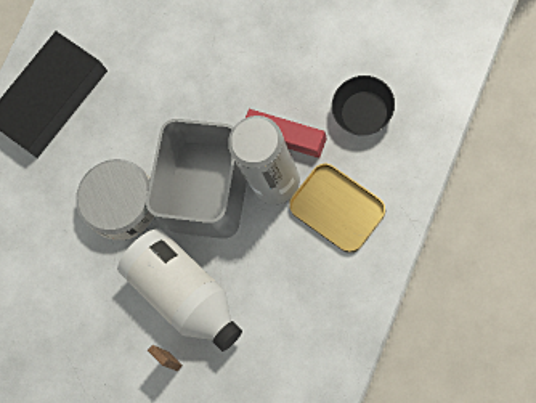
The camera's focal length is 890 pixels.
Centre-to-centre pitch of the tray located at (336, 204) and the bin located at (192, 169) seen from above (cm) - 14.8 centimeters
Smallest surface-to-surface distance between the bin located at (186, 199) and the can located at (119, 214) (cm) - 0.7 centimeters
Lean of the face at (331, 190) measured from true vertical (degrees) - 90°
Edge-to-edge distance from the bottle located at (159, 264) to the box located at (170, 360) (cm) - 2.5 centimeters
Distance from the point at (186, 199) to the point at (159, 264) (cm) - 10.5 centimeters
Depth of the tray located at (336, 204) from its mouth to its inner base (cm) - 0.8 centimeters
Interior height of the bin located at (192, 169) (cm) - 6.4 centimeters
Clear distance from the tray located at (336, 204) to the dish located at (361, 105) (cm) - 3.9 centimeters
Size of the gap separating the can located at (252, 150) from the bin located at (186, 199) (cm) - 0.7 centimeters
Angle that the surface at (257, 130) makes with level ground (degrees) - 0°
